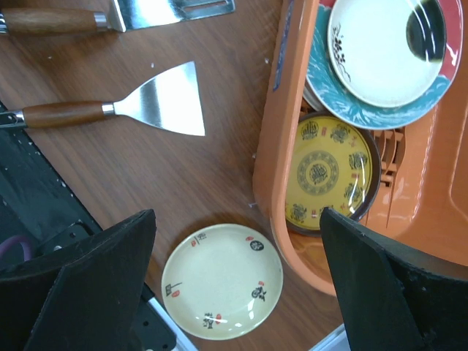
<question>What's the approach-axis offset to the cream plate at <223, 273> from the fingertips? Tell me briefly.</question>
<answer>6.2 cm.</answer>
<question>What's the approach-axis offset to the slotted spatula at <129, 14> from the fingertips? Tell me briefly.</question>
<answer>27.3 cm.</answer>
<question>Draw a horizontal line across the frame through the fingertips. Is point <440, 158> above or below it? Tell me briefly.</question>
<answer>In the frame, point <440, 158> is above the fingertips.</answer>
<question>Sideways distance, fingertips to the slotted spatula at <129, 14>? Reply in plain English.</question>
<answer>Roughly 12.7 cm to the left for the slotted spatula at <129, 14>.</answer>
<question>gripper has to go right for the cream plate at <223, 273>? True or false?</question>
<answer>false</answer>
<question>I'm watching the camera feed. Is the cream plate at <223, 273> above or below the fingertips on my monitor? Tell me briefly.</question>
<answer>The cream plate at <223, 273> appears below the fingertips in the image.</answer>
